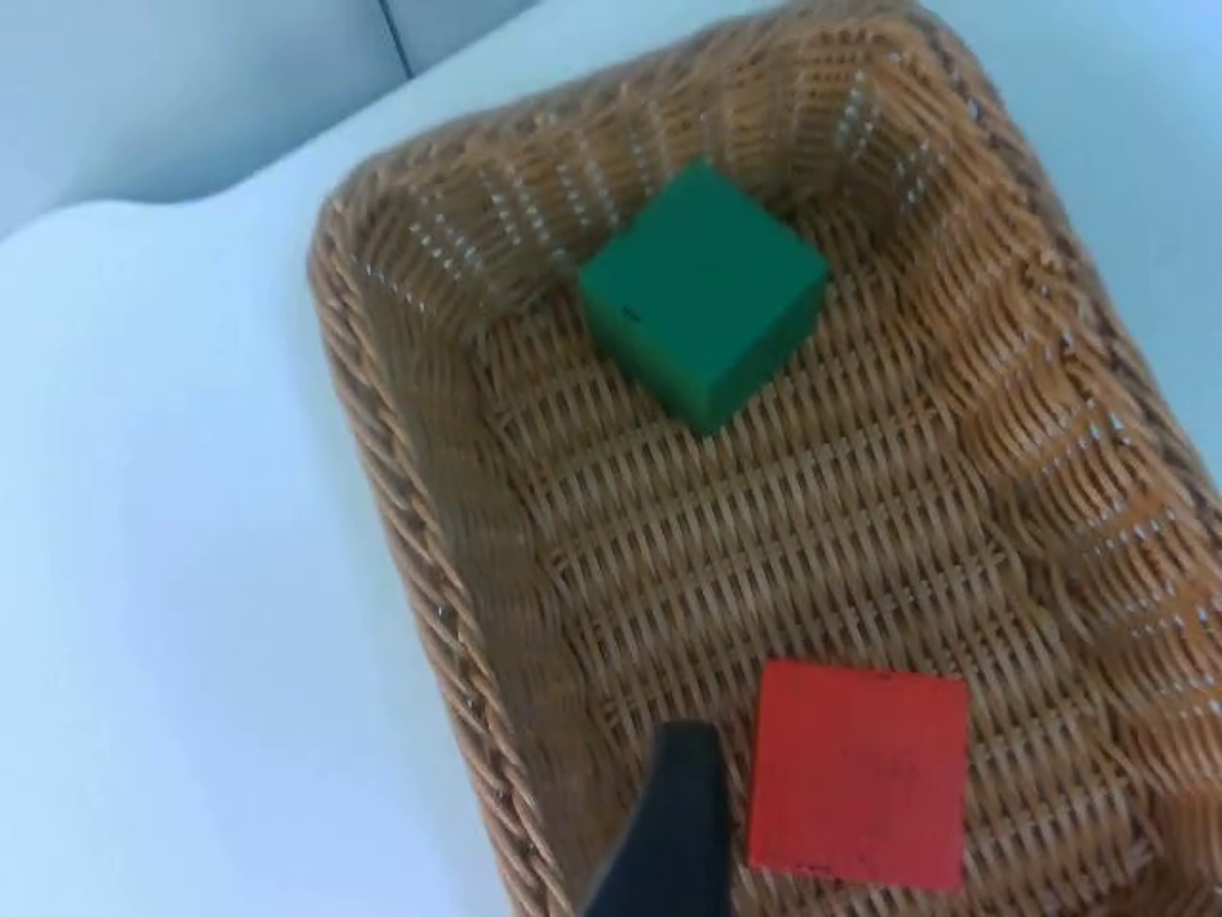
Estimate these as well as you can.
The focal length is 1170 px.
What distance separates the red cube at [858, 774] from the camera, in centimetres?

28.0 centimetres

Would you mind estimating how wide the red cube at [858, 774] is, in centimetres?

5.0 centimetres

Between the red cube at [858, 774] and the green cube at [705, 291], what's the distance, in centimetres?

13.1 centimetres

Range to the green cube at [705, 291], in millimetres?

317 millimetres

